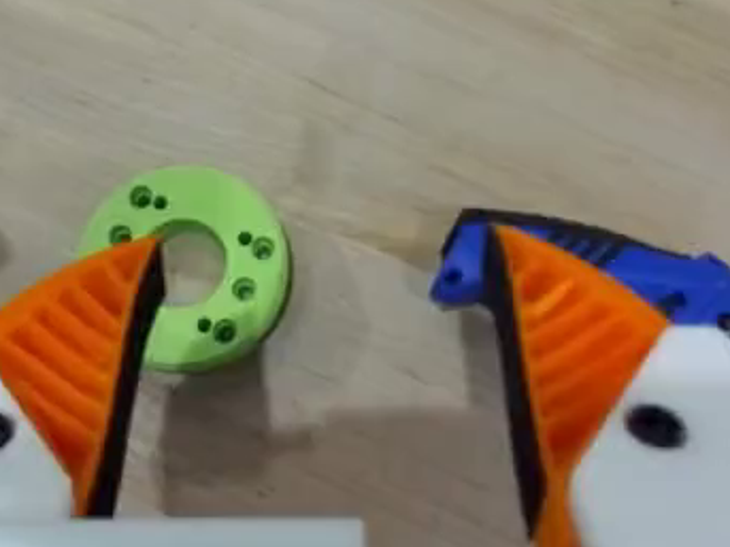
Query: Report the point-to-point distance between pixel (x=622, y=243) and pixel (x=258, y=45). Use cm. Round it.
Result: approximately 19 cm
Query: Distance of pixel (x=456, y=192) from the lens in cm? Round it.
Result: approximately 36 cm
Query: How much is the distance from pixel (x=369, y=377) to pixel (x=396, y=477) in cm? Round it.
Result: approximately 4 cm
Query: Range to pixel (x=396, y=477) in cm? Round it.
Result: approximately 33 cm
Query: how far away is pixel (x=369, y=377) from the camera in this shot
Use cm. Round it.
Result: approximately 34 cm
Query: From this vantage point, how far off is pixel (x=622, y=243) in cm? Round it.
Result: approximately 32 cm
